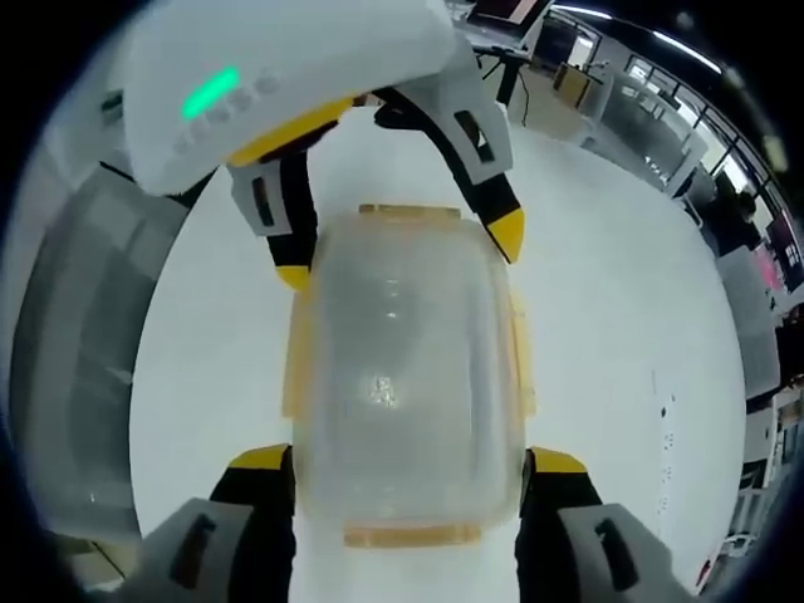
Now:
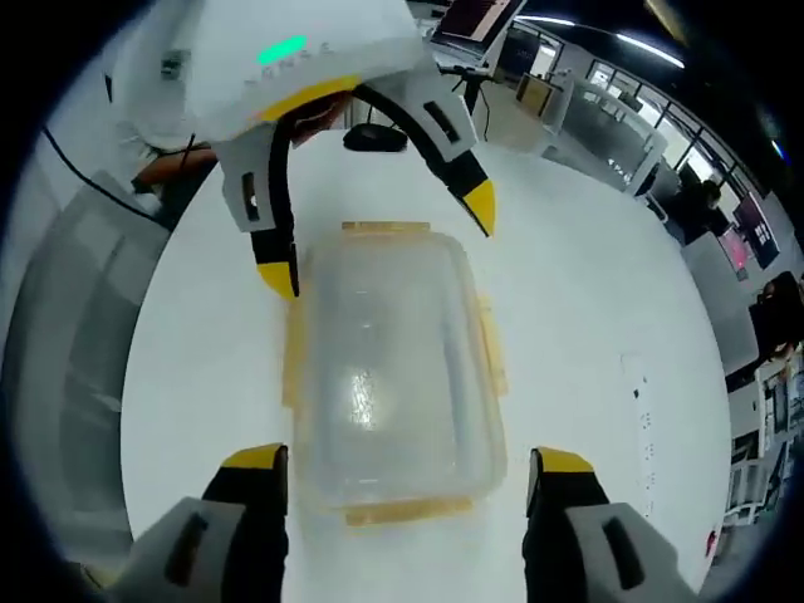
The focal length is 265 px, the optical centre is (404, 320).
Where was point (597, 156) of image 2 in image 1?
[635, 152]
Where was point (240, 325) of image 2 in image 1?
[249, 315]
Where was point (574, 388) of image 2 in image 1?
[604, 408]
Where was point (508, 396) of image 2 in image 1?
[535, 413]
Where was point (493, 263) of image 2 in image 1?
[531, 260]
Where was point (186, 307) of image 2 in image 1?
[194, 291]
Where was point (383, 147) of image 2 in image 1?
[415, 125]
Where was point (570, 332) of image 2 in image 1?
[606, 344]
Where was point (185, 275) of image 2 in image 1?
[195, 257]
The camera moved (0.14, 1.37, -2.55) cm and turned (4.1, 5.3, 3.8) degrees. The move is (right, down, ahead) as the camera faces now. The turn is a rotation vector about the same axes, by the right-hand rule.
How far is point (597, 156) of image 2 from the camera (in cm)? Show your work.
In image 1: (635, 152)
Lens distortion: too large to triangulate
Depth by eye ≈ 66.0 cm
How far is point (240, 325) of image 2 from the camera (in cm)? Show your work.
In image 1: (249, 315)
Lens distortion: too large to triangulate
Depth by eye ≈ 20.7 cm
